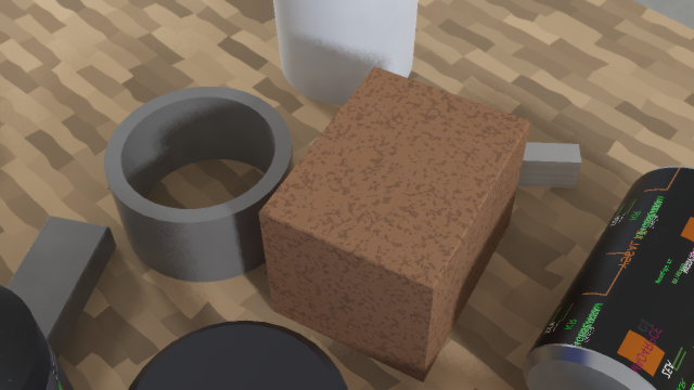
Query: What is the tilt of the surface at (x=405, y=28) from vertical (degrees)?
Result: 1 deg.
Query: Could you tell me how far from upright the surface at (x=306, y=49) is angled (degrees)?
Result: 1 deg.
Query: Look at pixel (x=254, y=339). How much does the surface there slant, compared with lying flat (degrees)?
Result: 0 deg.
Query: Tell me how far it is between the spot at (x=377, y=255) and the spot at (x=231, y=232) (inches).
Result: 4in.
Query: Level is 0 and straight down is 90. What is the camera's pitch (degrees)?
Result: 50 deg.
